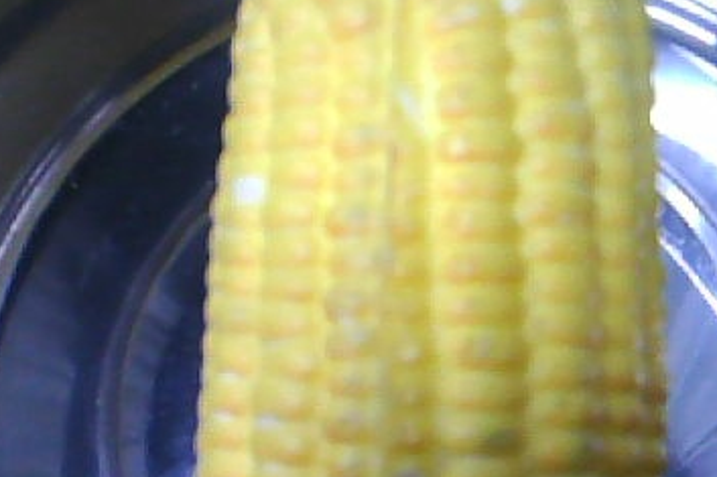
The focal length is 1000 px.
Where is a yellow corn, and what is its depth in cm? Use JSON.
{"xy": [433, 400], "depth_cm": 8.1}
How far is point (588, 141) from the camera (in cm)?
9.0
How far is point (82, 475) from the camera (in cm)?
20.3
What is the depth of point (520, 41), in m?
0.090
